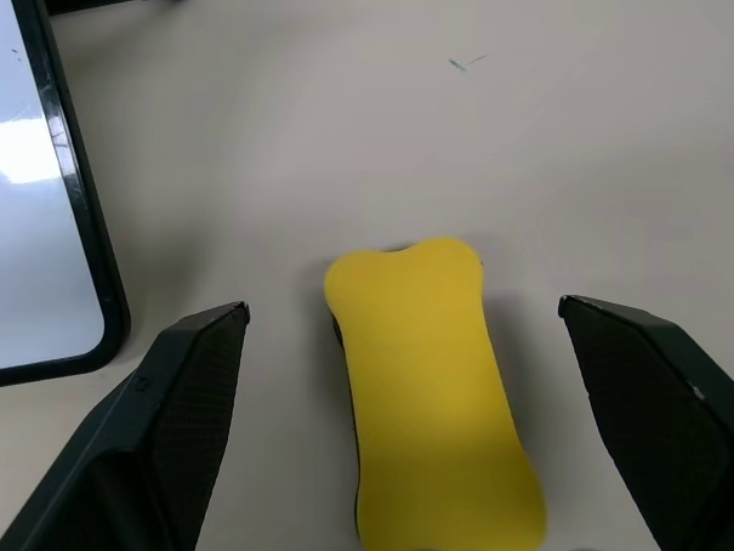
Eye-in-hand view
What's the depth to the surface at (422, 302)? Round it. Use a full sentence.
The camera's distance to the surface at (422, 302) comes out to 11 centimetres.

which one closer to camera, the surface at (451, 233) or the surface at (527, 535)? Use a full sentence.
Looking at the surface at (451, 233) and the surface at (527, 535), what sits nearer the lens is the surface at (527, 535).

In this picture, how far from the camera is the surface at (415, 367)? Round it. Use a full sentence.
The z-distance from the camera to the surface at (415, 367) is 10 centimetres.

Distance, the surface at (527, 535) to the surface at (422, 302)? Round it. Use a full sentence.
The direct distance between the surface at (527, 535) and the surface at (422, 302) works out to 5 centimetres.

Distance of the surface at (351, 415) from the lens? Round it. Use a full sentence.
The z-distance from the camera to the surface at (351, 415) is 11 centimetres.

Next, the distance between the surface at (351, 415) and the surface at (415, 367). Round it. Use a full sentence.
The surface at (351, 415) and the surface at (415, 367) sit about 2 centimetres from each other.

